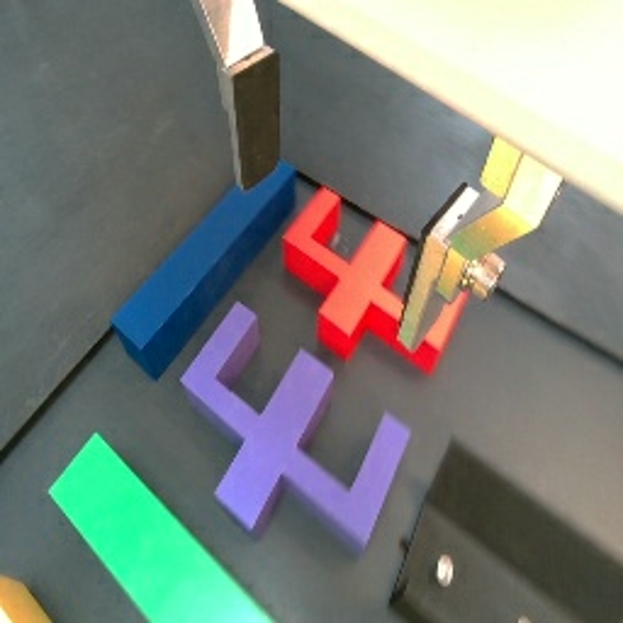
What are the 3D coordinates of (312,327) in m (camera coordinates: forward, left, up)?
(0.341, -0.008, -0.009)

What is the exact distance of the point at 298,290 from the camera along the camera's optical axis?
1.180ft

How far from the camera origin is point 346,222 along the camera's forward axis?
400 millimetres

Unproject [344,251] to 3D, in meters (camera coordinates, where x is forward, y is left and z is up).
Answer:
(0.381, -0.040, 0.047)

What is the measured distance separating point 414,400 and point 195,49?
1.095 feet

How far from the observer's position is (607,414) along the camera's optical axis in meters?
0.303

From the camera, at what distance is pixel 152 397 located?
309mm

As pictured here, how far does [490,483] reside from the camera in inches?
9.68

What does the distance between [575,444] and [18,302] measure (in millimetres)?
435

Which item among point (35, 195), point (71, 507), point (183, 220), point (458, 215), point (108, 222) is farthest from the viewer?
point (183, 220)

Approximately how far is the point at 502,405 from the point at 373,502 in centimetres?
13.7

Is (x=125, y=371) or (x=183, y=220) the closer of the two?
(x=125, y=371)

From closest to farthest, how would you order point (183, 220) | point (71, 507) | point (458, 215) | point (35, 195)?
point (458, 215), point (71, 507), point (35, 195), point (183, 220)

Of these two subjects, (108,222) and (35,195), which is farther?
(108,222)

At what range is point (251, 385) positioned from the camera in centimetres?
31.4

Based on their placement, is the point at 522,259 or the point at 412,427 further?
the point at 522,259

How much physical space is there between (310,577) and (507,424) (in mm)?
177

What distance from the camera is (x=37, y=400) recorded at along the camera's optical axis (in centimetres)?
29.3

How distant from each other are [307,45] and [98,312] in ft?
0.963

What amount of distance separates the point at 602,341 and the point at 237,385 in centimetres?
31.2

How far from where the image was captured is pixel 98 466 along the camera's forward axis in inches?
9.68

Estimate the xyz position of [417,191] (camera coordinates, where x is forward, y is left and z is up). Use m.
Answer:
(0.376, -0.112, 0.091)

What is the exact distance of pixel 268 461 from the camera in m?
0.255
